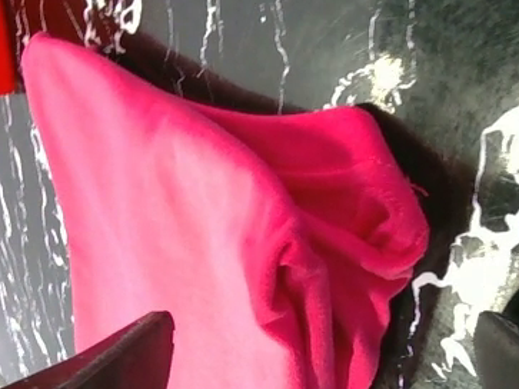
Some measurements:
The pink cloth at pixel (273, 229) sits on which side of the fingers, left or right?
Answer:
Left
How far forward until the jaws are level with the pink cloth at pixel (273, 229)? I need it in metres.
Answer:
Roughly 0.020 m
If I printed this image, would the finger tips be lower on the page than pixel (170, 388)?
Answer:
No
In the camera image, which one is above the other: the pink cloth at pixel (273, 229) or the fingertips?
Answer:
The pink cloth at pixel (273, 229)
